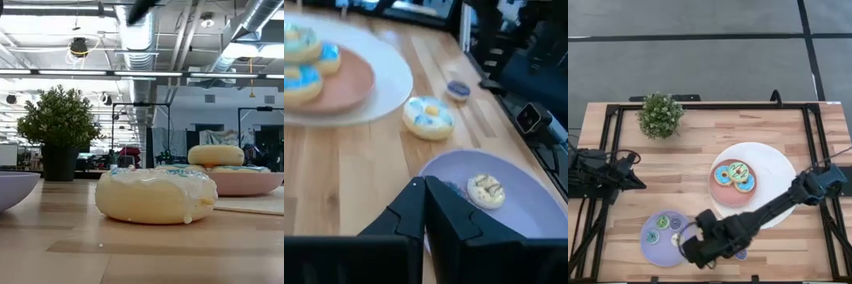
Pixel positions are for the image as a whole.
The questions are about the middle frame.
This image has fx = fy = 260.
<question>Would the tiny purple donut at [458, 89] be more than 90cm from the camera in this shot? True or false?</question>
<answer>false</answer>
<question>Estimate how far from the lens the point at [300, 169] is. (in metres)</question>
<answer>0.281m</answer>
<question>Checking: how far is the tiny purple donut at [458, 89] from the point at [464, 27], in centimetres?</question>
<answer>30.5cm</answer>
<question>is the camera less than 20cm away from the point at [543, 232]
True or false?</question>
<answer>false</answer>
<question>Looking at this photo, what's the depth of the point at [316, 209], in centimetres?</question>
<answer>25.4cm</answer>
